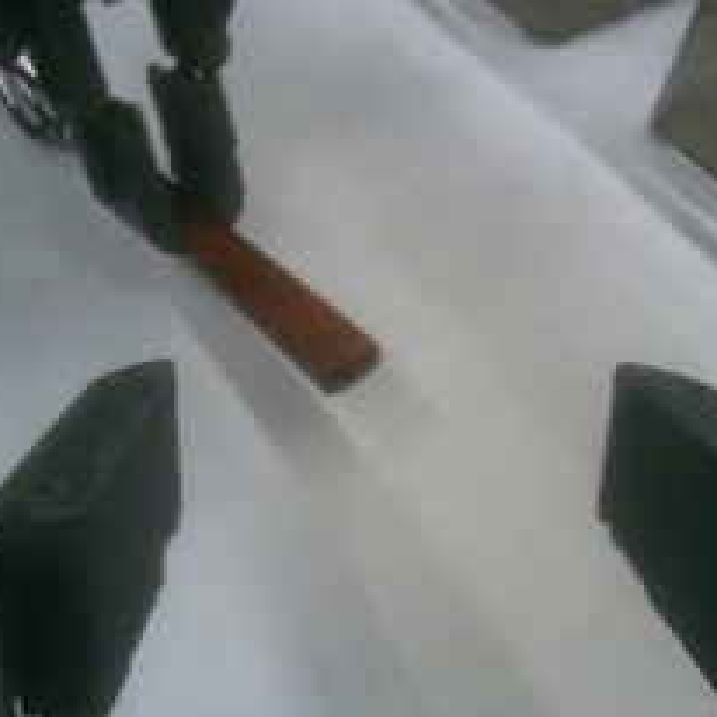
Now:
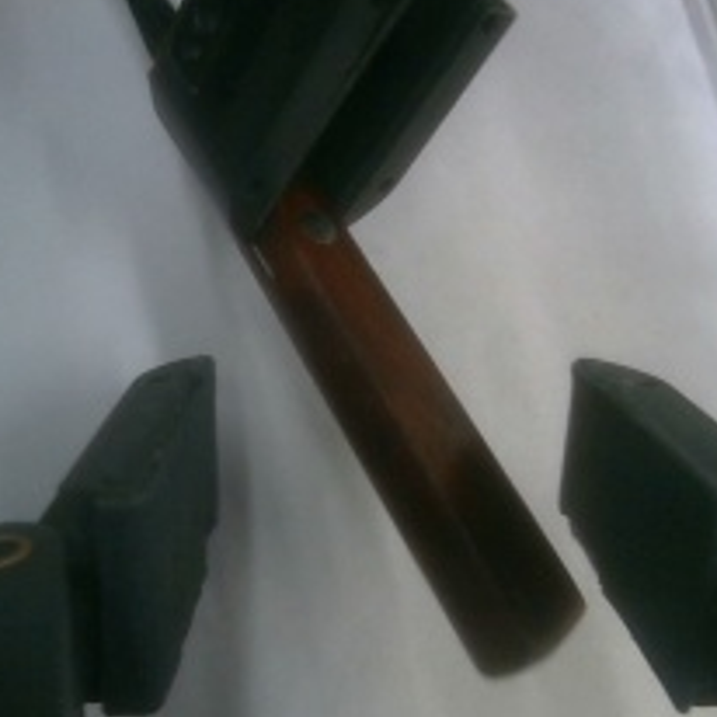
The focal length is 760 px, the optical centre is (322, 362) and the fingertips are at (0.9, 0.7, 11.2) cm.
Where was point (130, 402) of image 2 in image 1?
[77, 409]
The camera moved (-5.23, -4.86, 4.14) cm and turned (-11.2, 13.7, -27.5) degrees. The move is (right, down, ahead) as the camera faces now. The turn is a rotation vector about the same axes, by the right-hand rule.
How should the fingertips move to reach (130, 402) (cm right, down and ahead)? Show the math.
In image 1: (77, 409)
Lens distortion: small
Corrected for the turn = (77, 409) rotated by (11.2, -13.7, 27.5) degrees = (-102, 78)
Parallax in y = 78 - 402 = -324 px
Pixels from centre = 78 - 362 = -284 px
Depth = (focal length × move down - pixels from centre × move ahead) / parallax = (760 × (-4.86) - (-284) × 4.14) / (-324) = (-3693.6 - (-1175.76)) / (-324) = -2517.84 / (-324) = 7.8 cm
Right of the camera = (x - centre x) × depth / focal length = (130 - 322) × 7.8 / 760 = -2.0 cm
Down from the camera = (y - centre y) × depth / focal length = (402 - 362) × 7.8 / 760 = 0.4 cm
From the fingertips = (right, down, depth) - fingertips = (-2.0, 0.4, 7.8) - (0.9, 0.7, 11.2) = (-2.9, -0.3, -3.4) cm
If I closed now, would that point be between the fingertips? maybe
